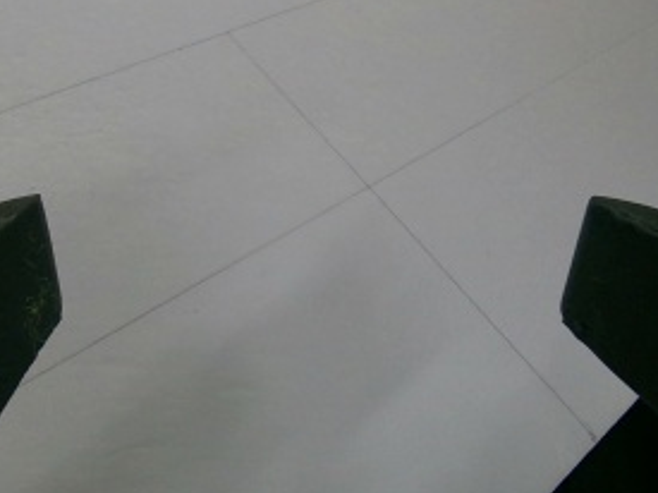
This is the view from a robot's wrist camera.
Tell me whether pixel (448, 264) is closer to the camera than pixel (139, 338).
no

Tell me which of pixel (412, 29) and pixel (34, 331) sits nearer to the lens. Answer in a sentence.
Between pixel (412, 29) and pixel (34, 331), the lens is nearest to pixel (34, 331).

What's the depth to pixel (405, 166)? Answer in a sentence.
Pixel (405, 166) lies at roughly 20.2 centimetres from the camera.

